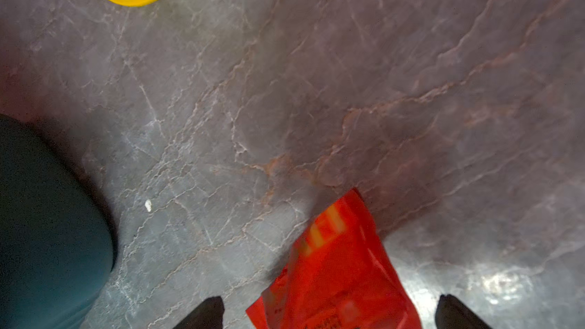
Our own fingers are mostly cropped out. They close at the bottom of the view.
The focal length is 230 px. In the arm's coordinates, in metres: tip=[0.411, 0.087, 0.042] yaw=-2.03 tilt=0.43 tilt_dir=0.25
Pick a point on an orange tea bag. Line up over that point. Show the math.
Orange tea bag: pixel (336, 293)
Going straight down, the gripper lands at: (328, 312)
Offset right in the picture ≈ 0.005 m
Offset up in the picture ≈ 0.012 m
Picture right, in the arm's axes = (cos(yaw), sin(yaw)) = (cos(-2.03), sin(-2.03)) = (-0.443, -0.896)
Picture up, in the arm's axes = (-sin(yaw), cos(yaw)) = (0.896, -0.443)
Move = offset right × picture right + offset up × picture up = 0.005 × (-0.443, -0.896) + 0.012 × (0.896, -0.443) = (0.009, -0.010) m
Goal = tip + move = (0.411, 0.087) + (0.009, -0.010) = (0.420, 0.077) m
Distance to move = √(0.009² + (-0.010)²) = 0.013 m
Already lined up (within 0.02 m)? 0.013 < 0.02, so yes
